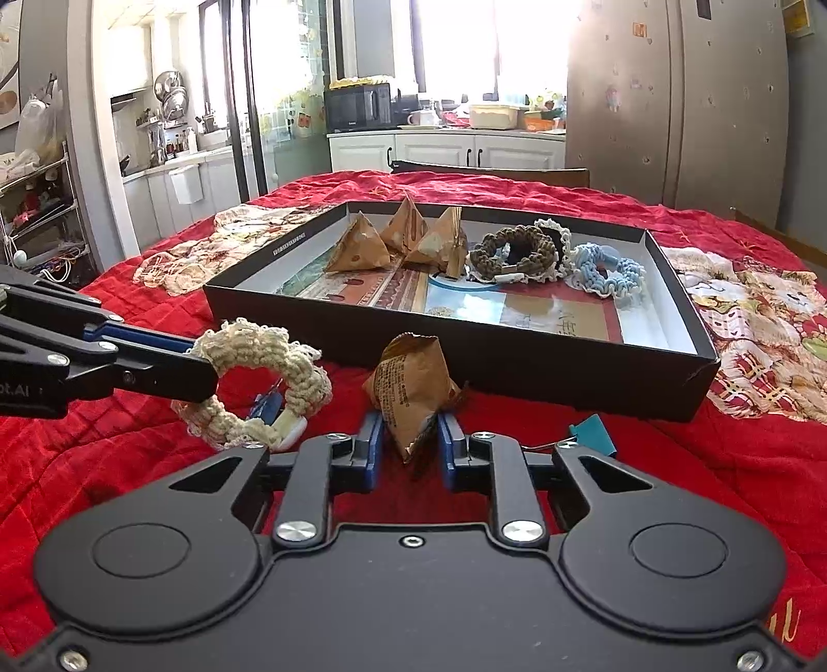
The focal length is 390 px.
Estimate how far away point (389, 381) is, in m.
0.15
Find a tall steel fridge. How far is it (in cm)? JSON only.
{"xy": [678, 94], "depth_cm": 91.4}
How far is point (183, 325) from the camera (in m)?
0.28
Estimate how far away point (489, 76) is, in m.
1.89
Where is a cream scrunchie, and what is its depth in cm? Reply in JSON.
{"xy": [242, 344], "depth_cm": 15.2}
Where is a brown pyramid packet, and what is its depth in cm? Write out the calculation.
Pixel: (360, 250)
Edges: (339, 239), (378, 268)
Size in pixels = √((378 - 339)² + (268 - 239)²) = 49 px
Physical size ≈ 4.0 cm
Depth = focal length · physical size / size in pixels = 390 · 4.0 / 49 = 31.8 cm
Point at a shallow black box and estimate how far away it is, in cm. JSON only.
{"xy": [664, 379], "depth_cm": 15.6}
